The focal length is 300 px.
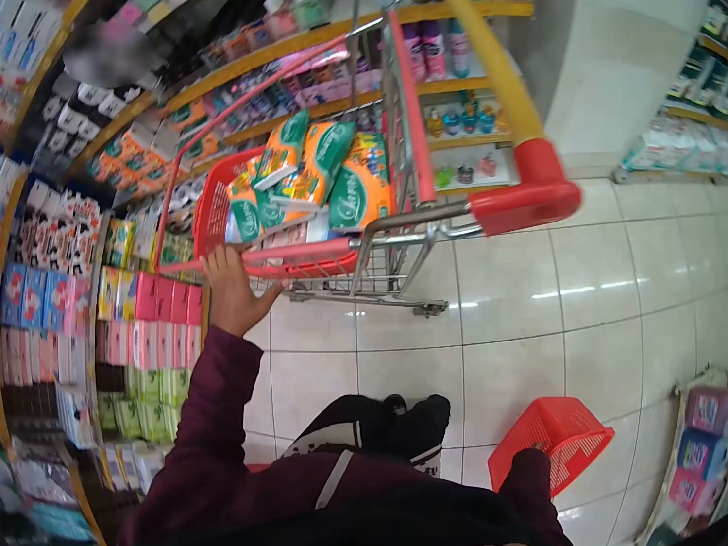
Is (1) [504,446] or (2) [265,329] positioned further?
(2) [265,329]

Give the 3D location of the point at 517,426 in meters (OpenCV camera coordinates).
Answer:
(0.466, 0.468, 0.731)

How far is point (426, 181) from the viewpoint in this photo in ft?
0.816

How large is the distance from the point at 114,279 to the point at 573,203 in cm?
129.9

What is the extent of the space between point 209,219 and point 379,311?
2.483 feet

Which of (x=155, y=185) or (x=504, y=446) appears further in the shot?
(x=155, y=185)

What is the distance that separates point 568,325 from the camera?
93.6cm

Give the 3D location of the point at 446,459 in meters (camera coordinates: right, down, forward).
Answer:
(0.319, 0.726, 0.963)

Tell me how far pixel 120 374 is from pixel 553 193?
177.5cm

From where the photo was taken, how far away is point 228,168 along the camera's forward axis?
0.661 m

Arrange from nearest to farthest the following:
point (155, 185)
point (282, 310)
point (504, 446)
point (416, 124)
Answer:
point (416, 124) < point (504, 446) < point (155, 185) < point (282, 310)

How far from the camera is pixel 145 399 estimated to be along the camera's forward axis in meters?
0.985

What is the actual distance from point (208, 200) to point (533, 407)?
1.029 m

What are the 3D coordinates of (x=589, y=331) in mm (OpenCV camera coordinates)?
(886, 237, 908)

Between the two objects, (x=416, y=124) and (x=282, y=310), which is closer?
(x=416, y=124)

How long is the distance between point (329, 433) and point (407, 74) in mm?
675

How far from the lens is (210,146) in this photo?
0.829 metres

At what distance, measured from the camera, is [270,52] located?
1.597ft

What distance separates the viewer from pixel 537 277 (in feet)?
3.335

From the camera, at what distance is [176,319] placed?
3.785ft

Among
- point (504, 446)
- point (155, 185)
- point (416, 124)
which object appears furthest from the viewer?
point (155, 185)

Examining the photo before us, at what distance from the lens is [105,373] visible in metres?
1.076

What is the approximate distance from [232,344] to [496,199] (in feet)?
1.115
